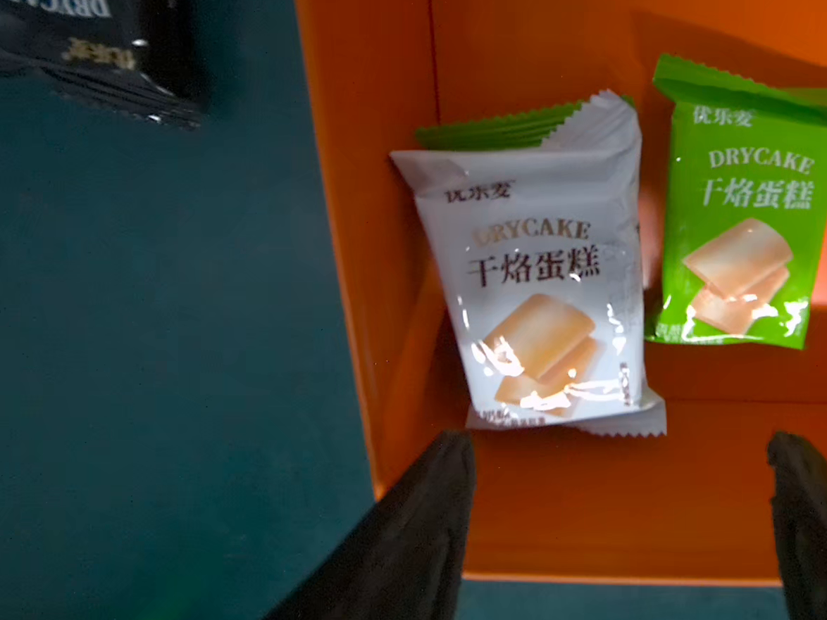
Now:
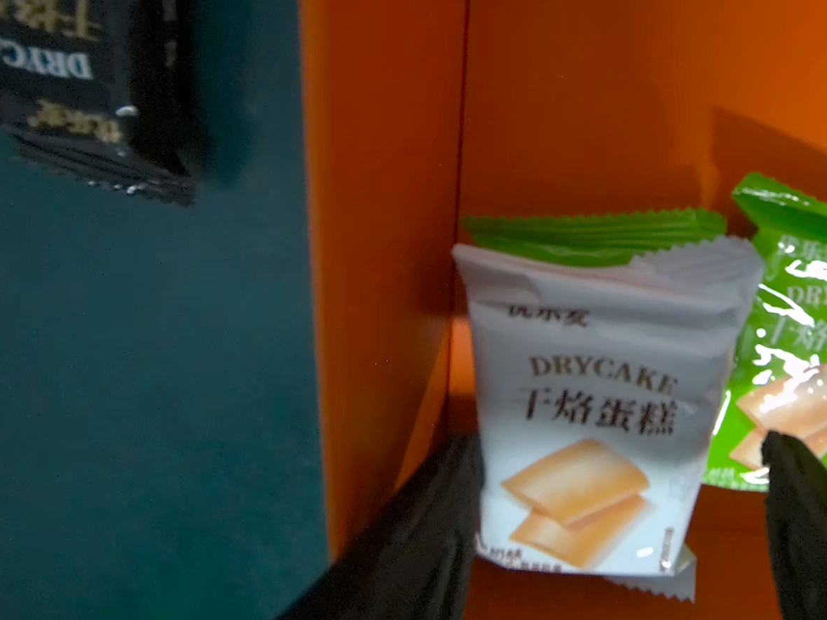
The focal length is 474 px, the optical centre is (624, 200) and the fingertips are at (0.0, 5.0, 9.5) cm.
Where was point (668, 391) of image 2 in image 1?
[585, 235]
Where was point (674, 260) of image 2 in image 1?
[574, 127]
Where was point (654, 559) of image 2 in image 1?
[618, 395]
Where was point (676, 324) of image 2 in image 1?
[581, 178]
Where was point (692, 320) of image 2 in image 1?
[592, 172]
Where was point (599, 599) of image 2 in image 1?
[585, 449]
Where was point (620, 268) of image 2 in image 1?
[538, 144]
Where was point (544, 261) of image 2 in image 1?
[472, 150]
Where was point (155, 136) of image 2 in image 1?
[163, 67]
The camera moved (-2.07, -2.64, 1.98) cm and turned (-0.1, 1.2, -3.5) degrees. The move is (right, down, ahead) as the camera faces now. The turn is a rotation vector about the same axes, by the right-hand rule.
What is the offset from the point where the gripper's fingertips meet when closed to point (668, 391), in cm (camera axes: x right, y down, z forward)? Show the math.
Match in image 1: (585, 235)
Lens distortion: small
Without the rotation = (585, 235) rotated by (0.1, -1.2, 3.5) degrees = (573, 231)
Parallax in y = 231 - 391 = -160 px
Pixels from centre = 231 - 200 = 31 px
Depth = (focal length * move down - pixels from centre * move ahead) / parallax = (474 * (-2.64) - 31 * 1.98) / (-160) = (-1251.36 - 61.38) / (-160) = -1312.74 / (-160) = 8.2 cm
Right of the camera: about 0.8 cm
Down from the camera: about 3.1 cm
From the fingertips = (right, down, depth) - fingertips = (0.8, 3.1, 8.2) - (0.0, 5.0, 9.5) = (0.8, -1.9, -1.3) cm
Between the fingers? no
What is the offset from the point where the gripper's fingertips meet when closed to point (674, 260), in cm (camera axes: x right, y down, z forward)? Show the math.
Match in image 1: (574, 127)
Lens distortion: small, but non-square pixels can throw off triangulation
Estimated depth: about 9.0 cm
Right of the camera = (x - centre x) * depth / focal length = (674 - 624) * 9.0 / 474 = 0.9 cm
Down from the camera = (y - centre y) * depth / focal length = (260 - 200) * 9.0 / 474 = 1.1 cm
From the fingertips = (right, down, depth) - fingertips = (0.9, 1.1, 9.0) - (0.0, 5.0, 9.5) = (0.9, -3.9, -0.5) cm
Between the fingers? no
